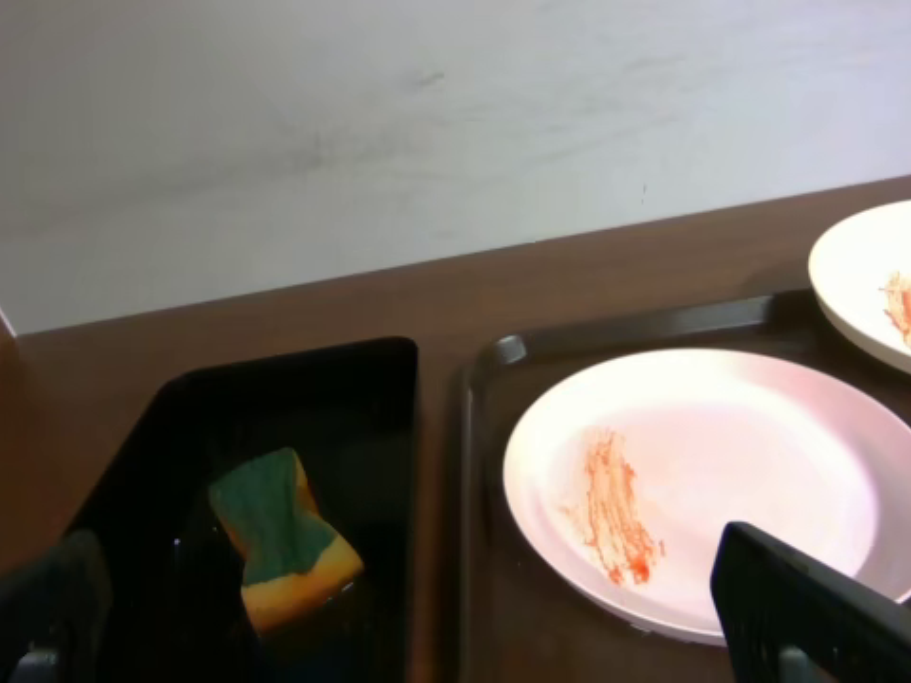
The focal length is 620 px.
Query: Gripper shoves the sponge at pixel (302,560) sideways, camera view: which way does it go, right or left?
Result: left
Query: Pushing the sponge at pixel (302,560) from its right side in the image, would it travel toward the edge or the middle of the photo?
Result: the edge
